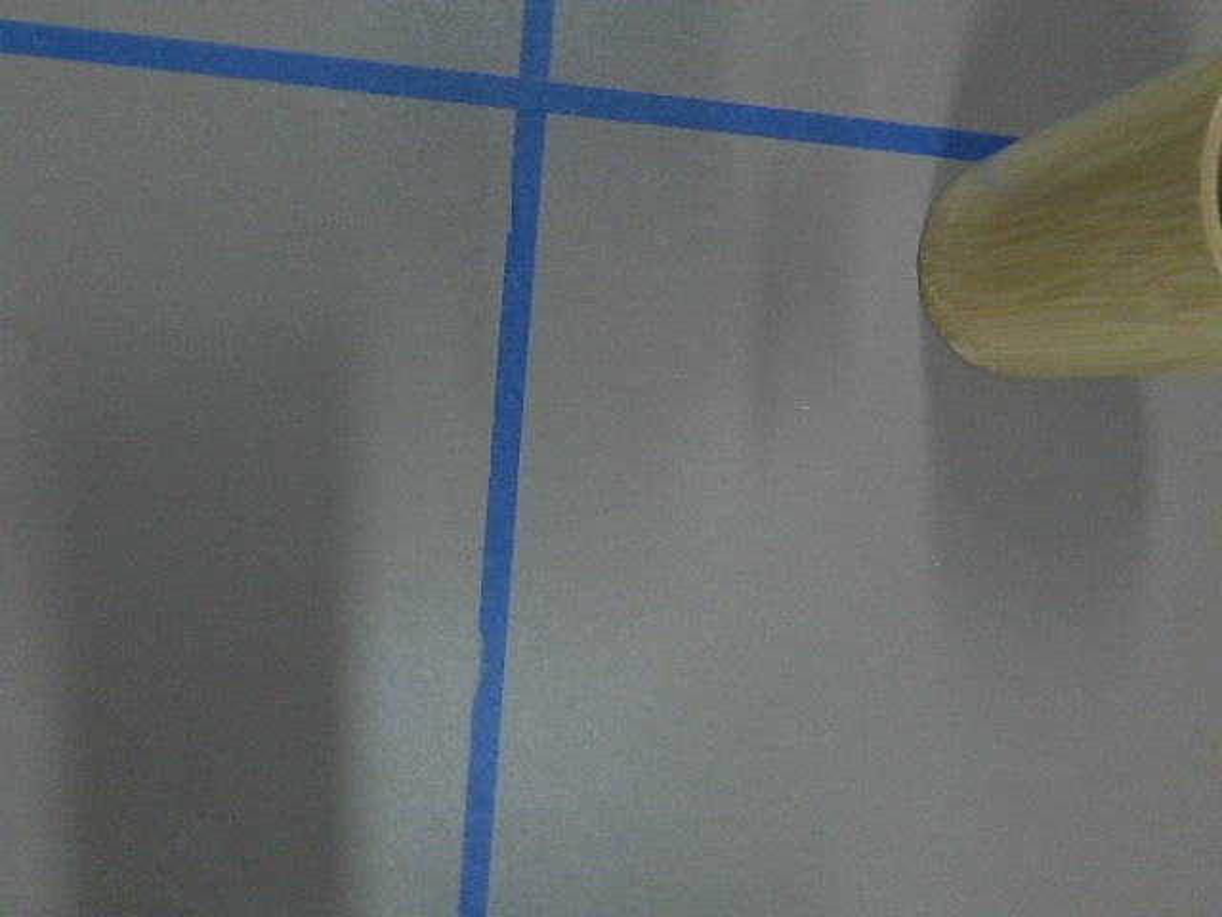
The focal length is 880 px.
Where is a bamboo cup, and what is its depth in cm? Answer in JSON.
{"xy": [1072, 253], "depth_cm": 23.0}
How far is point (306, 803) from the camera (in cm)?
30.6
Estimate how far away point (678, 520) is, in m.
0.313
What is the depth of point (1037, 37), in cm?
31.3
